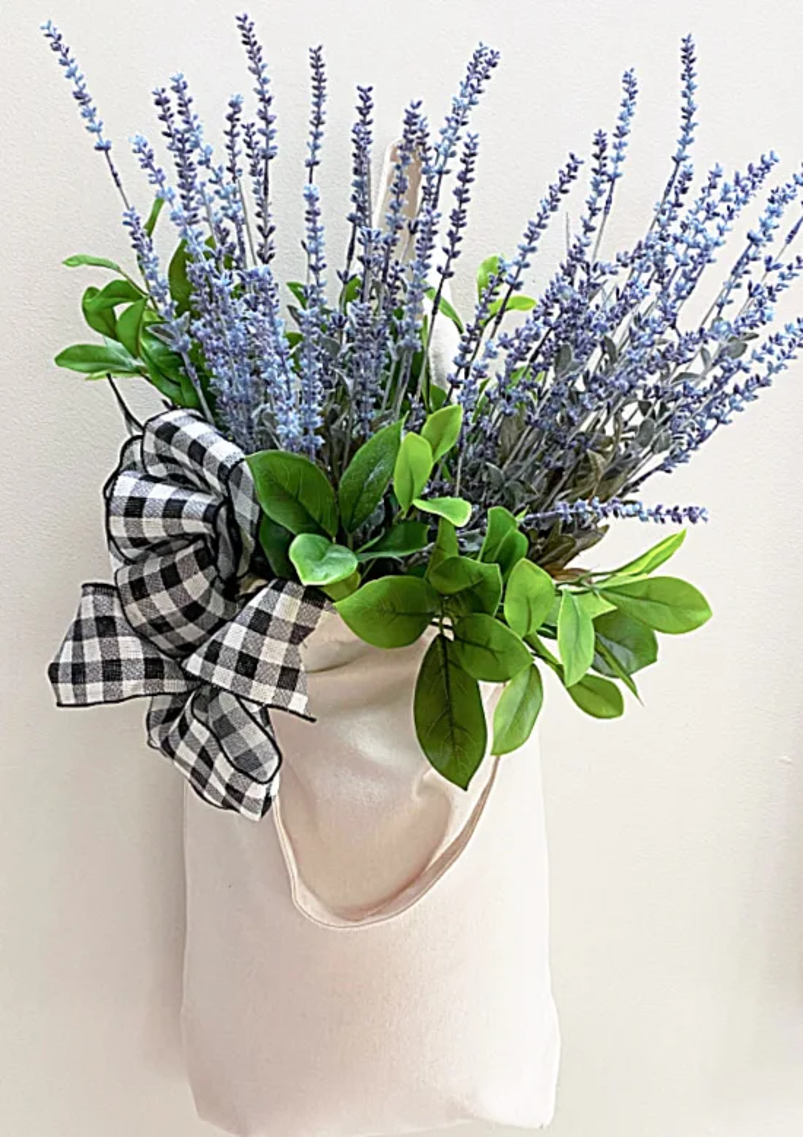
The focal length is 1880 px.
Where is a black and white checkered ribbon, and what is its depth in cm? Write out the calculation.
Position in the image: (191, 615)
Edge pixels: (156, 416), (224, 807)
Size in the image = √((224 - 156)² + (807 - 416)²) = 397 px
Actual size ≈ 24.4 cm
Depth = focal length · actual size / size in the image = 1880 · 24.4 / 397 = 115.5 cm
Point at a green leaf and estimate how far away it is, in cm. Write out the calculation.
Position in the image: (450, 715)
Edge pixels: (435, 637), (463, 788)
Size in the image = √((463 - 435)² + (788 - 637)²) = 154 px
Actual size ≈ 9.5 cm
Depth = focal length · actual size / size in the image = 1880 · 9.5 / 154 = 116.0 cm
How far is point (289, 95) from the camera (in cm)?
135.6
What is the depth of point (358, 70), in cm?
136.4
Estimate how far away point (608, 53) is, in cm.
140.7
